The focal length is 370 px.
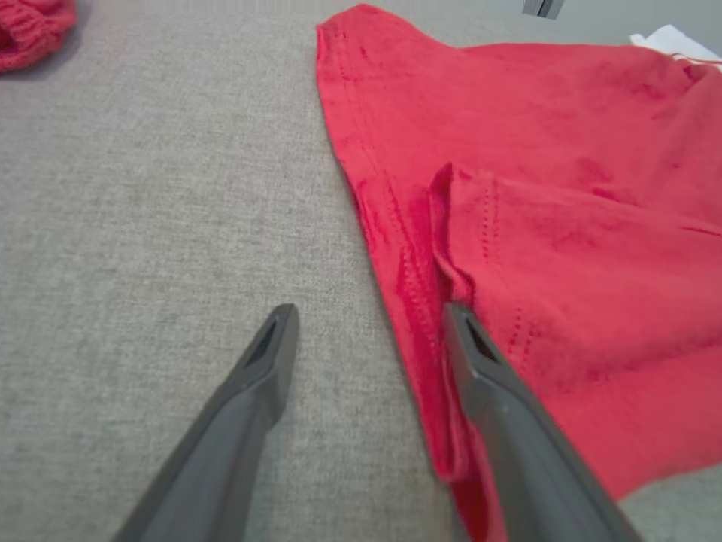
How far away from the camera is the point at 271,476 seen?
0.296ft

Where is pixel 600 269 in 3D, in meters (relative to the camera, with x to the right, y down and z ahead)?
(0.085, -0.001, 0.125)

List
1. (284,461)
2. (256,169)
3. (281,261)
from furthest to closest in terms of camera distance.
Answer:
(256,169)
(281,261)
(284,461)

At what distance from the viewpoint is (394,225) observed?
0.423 ft

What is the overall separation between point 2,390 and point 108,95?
0.13 metres

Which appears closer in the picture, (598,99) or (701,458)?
(701,458)

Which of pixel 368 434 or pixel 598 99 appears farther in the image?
pixel 598 99

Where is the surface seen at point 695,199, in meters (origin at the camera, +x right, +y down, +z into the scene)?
(0.151, -0.033, 0.156)

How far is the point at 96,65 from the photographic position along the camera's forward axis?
0.577ft

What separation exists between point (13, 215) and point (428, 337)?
0.14 metres

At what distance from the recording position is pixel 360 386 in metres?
0.10

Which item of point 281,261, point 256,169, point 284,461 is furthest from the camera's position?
point 256,169

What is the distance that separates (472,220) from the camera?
0.12 meters

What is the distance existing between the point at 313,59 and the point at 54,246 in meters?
0.15

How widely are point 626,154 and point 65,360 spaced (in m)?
0.23

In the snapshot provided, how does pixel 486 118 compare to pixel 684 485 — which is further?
pixel 486 118

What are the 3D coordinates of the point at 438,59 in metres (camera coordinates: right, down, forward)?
(0.041, -0.111, 0.194)

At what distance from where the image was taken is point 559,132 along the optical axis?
0.17m

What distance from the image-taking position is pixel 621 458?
93 millimetres

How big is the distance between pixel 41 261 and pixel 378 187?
110mm

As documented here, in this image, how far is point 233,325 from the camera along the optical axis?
0.11m

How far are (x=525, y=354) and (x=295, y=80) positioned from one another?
161 mm

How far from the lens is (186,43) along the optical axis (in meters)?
0.20
